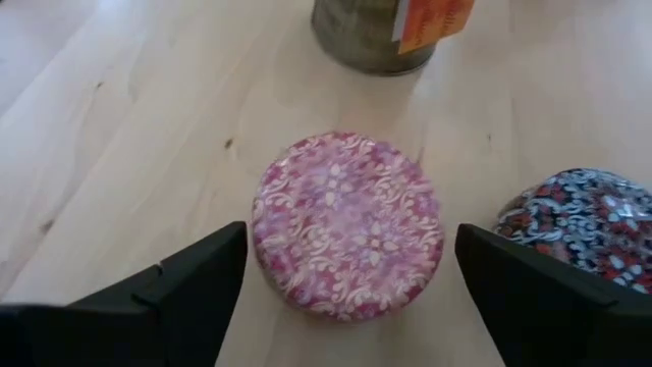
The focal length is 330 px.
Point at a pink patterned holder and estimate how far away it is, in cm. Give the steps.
Location: (346, 220)
Edges: (254, 199), (440, 256)
Apparent size = √((440 - 254)² + (256 - 199)²) = 195 px
Real size ≈ 6.0 cm
Distance = focal length · real size / apparent size = 330 · 6.0 / 195 = 10.2 cm
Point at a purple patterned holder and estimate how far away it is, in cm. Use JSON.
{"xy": [581, 220], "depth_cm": 11.1}
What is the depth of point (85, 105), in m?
0.152
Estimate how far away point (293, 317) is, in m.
0.124
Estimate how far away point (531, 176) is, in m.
0.167
